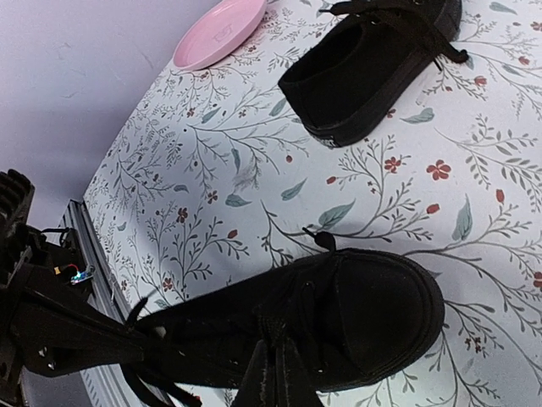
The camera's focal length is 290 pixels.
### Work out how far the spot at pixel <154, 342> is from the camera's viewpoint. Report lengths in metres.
The camera is 0.169 m from the spot at pixel <154, 342>.

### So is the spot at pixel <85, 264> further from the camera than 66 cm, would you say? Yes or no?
No.

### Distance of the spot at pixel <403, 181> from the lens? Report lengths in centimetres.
The depth is 19.2 cm.

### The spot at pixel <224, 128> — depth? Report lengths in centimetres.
About 32.7 cm.

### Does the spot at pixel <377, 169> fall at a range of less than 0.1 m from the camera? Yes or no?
No.

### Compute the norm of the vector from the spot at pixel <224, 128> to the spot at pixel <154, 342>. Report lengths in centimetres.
I get 24.1 cm.

